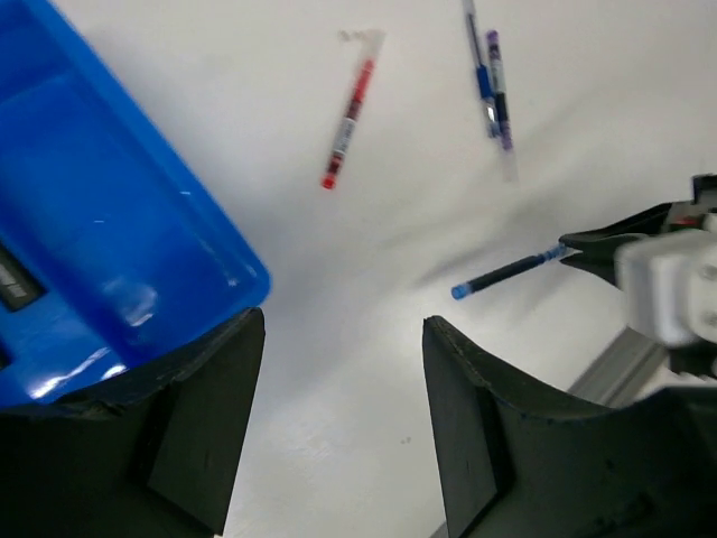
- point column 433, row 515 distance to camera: 377 mm.
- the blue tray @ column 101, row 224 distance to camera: 286 mm.
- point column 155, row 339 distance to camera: 295 mm.
